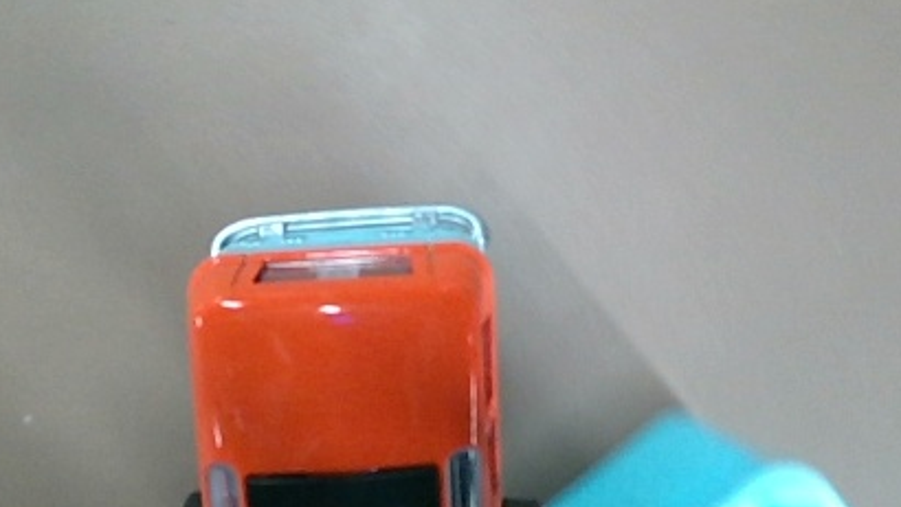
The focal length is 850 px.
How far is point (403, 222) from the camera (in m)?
0.162
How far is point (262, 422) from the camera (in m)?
0.129
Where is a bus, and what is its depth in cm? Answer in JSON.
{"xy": [341, 325], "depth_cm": 12.8}
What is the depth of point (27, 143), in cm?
31.5
